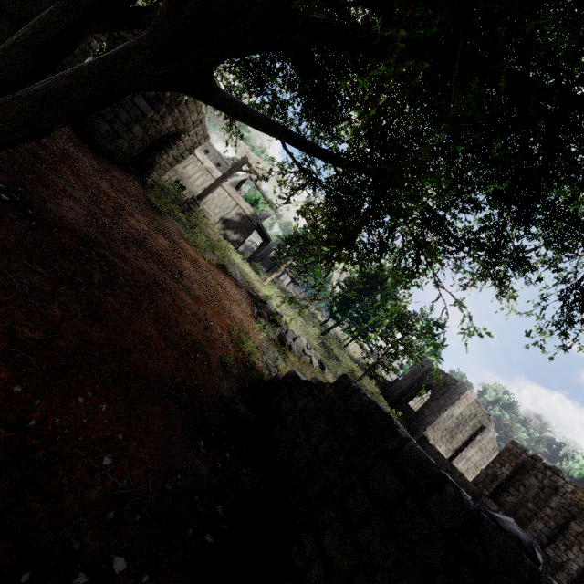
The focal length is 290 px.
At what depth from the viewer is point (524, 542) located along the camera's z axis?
279 cm

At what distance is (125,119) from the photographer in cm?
1085

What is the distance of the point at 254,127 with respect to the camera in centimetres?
352

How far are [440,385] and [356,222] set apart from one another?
30545mm

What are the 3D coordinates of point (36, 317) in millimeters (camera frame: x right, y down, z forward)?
(-3244, 318, 3701)

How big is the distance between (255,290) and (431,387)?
21932 mm

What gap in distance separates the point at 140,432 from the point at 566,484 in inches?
994

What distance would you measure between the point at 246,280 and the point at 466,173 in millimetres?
13501

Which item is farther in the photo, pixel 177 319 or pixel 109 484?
pixel 177 319

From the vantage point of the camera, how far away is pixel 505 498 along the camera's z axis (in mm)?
19156

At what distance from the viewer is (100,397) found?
3.68 m

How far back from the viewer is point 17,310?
3549 mm

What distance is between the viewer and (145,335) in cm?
522

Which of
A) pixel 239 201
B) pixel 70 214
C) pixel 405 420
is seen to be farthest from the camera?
pixel 239 201

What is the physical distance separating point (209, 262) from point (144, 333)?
6.89 metres

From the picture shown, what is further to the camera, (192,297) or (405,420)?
(405,420)

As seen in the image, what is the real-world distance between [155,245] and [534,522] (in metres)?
25.5

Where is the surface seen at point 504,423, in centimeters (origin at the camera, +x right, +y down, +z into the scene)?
(4745, 2949, 6531)

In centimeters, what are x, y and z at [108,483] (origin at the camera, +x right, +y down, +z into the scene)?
(-199, 207, 316)

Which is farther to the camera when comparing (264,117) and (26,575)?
(264,117)

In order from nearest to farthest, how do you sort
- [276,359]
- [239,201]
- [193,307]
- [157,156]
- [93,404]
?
1. [93,404]
2. [193,307]
3. [276,359]
4. [157,156]
5. [239,201]

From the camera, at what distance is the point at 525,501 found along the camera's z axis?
18.4 meters

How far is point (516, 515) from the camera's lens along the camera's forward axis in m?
18.2
